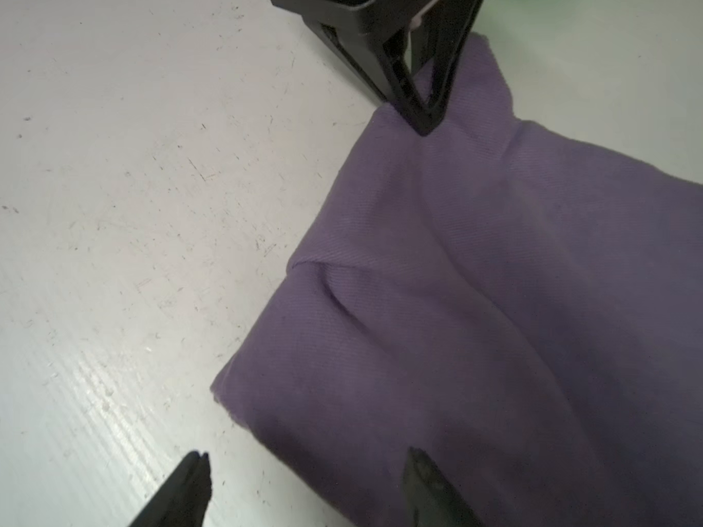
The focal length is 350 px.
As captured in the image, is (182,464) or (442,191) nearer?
(182,464)

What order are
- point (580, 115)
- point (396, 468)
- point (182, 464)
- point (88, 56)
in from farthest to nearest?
point (580, 115) > point (88, 56) > point (396, 468) > point (182, 464)

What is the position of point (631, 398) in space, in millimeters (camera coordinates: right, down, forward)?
(124, 57, 173)

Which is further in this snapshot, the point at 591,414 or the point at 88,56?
the point at 88,56

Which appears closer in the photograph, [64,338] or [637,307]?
[64,338]

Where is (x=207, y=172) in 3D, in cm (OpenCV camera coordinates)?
(-8.4, -4.9, 19.2)

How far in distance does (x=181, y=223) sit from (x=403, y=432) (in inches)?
5.84

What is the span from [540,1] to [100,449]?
37.5 centimetres

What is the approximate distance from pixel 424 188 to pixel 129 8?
22.6 cm

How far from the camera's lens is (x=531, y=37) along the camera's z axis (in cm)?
25.7

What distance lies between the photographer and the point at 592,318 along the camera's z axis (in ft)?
0.594

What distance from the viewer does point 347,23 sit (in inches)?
5.09

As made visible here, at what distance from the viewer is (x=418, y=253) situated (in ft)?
0.585

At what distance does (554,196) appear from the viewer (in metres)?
0.204

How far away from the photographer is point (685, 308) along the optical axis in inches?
7.60

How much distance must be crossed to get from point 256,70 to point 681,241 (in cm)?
25.1

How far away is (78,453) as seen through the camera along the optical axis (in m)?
0.141

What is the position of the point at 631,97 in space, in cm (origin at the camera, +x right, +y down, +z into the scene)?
(17.8, -9.9, 25.2)

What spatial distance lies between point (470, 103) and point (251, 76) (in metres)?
0.132

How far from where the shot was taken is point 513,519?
5.91 inches

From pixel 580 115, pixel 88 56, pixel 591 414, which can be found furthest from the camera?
pixel 580 115

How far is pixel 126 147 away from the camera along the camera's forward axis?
18.9 centimetres

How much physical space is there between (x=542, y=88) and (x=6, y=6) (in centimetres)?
35.8
